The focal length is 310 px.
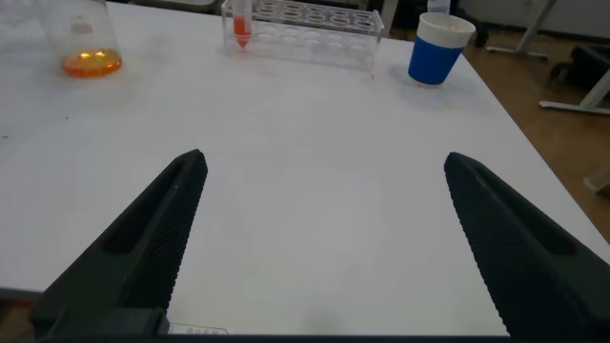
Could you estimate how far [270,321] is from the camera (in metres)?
0.213

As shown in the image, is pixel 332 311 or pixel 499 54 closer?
pixel 332 311

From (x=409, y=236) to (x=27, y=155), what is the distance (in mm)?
372

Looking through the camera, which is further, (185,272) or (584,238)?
(584,238)

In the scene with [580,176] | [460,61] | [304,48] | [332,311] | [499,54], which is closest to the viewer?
[332,311]

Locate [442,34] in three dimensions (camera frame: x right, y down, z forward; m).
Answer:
(0.191, -0.191, 0.419)

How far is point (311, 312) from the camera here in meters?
0.220

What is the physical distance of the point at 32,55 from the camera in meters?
0.432

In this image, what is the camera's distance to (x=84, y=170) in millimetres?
293

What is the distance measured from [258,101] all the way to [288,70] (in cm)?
10.0

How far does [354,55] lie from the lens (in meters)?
0.504

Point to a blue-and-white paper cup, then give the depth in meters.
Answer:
(438, 48), 0.432 meters

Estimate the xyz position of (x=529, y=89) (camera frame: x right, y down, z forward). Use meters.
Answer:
(1.674, -0.631, 2.258)

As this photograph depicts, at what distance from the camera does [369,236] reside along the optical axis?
0.890ft

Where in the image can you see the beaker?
(86, 43)

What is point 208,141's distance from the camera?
34.2 centimetres

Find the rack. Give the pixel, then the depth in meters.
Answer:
(305,17), 0.486 meters

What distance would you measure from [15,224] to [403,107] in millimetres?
439

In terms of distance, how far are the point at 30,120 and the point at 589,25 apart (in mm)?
4653

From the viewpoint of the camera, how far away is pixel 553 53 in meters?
2.886
